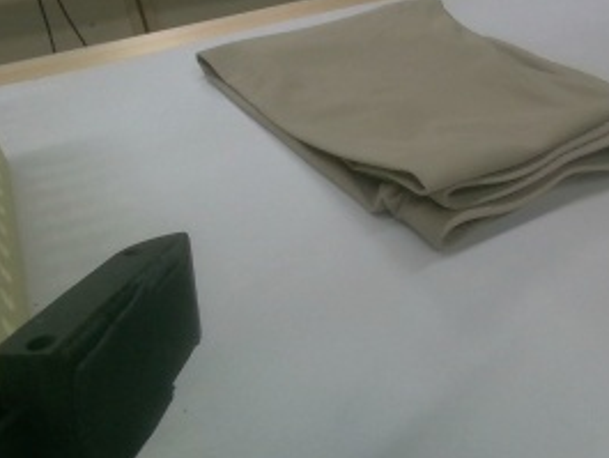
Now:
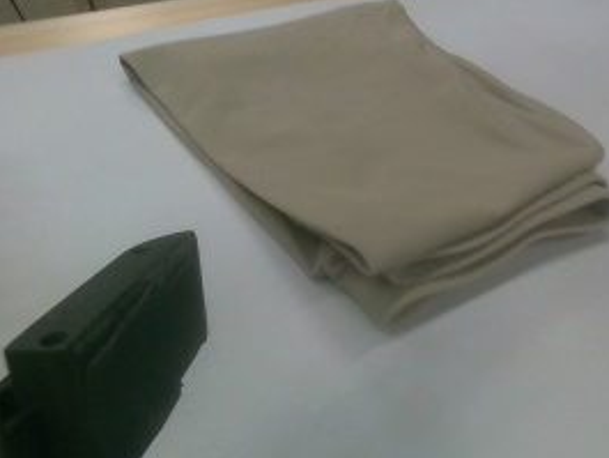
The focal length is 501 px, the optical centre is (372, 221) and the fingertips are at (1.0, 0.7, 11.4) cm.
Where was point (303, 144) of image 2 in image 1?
[358, 110]
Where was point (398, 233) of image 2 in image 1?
[447, 162]
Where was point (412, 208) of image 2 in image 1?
[458, 146]
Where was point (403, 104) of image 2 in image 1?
[445, 77]
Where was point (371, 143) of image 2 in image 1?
[417, 107]
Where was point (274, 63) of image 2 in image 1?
[329, 51]
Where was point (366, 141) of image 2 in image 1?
[413, 106]
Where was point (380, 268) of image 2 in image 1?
[433, 187]
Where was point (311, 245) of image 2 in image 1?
[371, 188]
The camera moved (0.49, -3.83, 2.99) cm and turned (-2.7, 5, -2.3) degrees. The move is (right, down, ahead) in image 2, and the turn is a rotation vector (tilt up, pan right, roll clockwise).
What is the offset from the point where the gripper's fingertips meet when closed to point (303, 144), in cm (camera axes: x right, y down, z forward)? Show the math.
Match in image 1: (358, 110)
Lens distortion: small
With the camera's turn undone = (358, 110) rotated by (2.7, -5, 2.3) degrees = (319, 83)
Parallax in y = 83 - 144 = -61 px
Pixels from centre = 83 - 221 = -138 px
Depth = (focal length × move down - pixels from centre × move ahead) / parallax = (501 × (-3.83) - (-138) × 2.99) / (-61) = (-1918.83 - (-412.62)) / (-61) = -1506.21 / (-61) = 24.7 cm
Right of the camera = (x - centre x) × depth / focal length = (303 - 372) × 24.7 / 501 = -3.4 cm
Down from the camera = (y - centre y) × depth / focal length = (144 - 221) × 24.7 / 501 = -3.8 cm
From the fingertips = (right, down, depth) - fingertips = (-3.4, -3.8, 24.7) - (1.0, 0.7, 11.4) = (-4.4, -4.5, 13.3) cm
Is that point where the fingertips would close? no
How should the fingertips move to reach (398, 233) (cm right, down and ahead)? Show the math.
Match in image 1: (447, 162)
Lens distortion: small
With the camera's turn undone = (447, 162) rotated by (2.7, -5, 2.3) degrees = (406, 141)
Parallax in y = 141 - 233 = -92 px
Pixels from centre = 141 - 221 = -80 px
Depth = (focal length × move down - pixels from centre × move ahead) / parallax = (501 × (-3.83) - (-80) × 2.99) / (-92) = (-1918.83 - (-239.2)) / (-92) = -1679.63 / (-92) = 18.3 cm
Right of the camera = (x - centre x) × depth / focal length = (398 - 372) × 18.3 / 501 = 0.9 cm
Down from the camera = (y - centre y) × depth / focal length = (233 - 221) × 18.3 / 501 = 0.4 cm
From the fingertips = (right, down, depth) - fingertips = (0.9, 0.4, 18.3) - (1.0, 0.7, 11.4) = (-0.1, -0.3, 6.9) cm
Is that point where the fingertips would close? no
